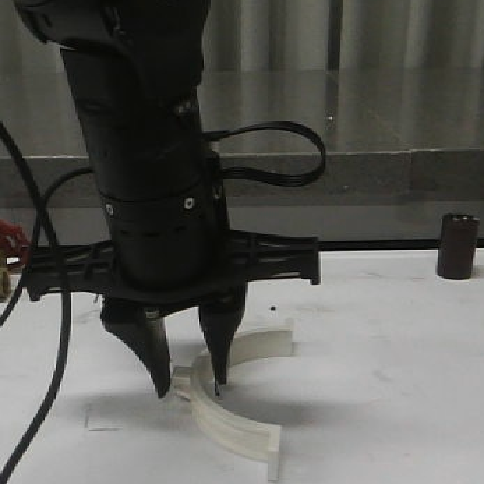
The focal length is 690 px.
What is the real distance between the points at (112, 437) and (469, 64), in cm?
110.1
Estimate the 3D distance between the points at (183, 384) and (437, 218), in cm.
35.3
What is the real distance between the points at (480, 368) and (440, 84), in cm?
97.9
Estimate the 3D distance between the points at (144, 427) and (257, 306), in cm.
18.7
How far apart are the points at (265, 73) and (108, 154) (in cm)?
99.2
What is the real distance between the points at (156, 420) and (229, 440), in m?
0.05
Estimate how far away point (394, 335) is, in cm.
50.6
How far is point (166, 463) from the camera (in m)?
0.38
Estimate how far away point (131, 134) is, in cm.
30.1
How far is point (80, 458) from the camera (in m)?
0.38
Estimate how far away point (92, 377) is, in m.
0.46
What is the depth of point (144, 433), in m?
0.40
